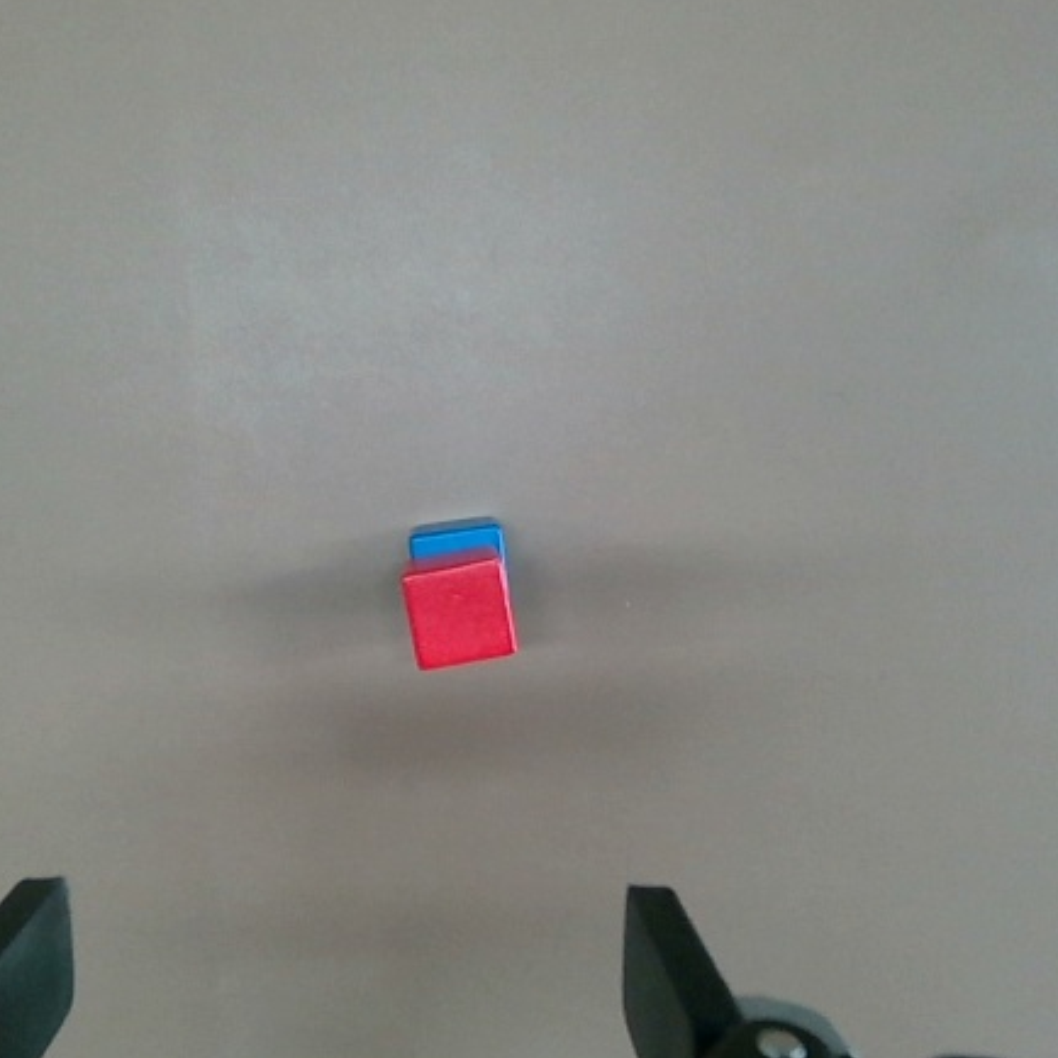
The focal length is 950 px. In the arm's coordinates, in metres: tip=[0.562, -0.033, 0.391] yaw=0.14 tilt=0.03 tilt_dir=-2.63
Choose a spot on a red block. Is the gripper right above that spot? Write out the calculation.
Red block: pixel (457, 593)
Spot straight below the gripper: (405, 608)
Offset right in the image ≈ 0.025 m
Offset up in the image ≈ 0.007 m
Image right, in the arm's axes = (cos(yaw), sin(yaw)) = (cos(0.14), sin(0.14)) = (0.990, 0.140)
Image up, in the arm's axes = (-sin(yaw), cos(yaw)) = (-0.140, 0.990)
Move = offset right × image right + offset up × image up = 0.025 × (0.990, 0.140) + 0.007 × (-0.140, 0.990) = (0.024, 0.010) m
Goal = tip + move = (0.562, -0.033) + (0.024, 0.010) = (0.586, -0.023) m
Distance to move = √(0.024² + 0.010²) = 0.026 m
Lined up (within 0.02 m)? 0.026 ≥ 0.02, so no
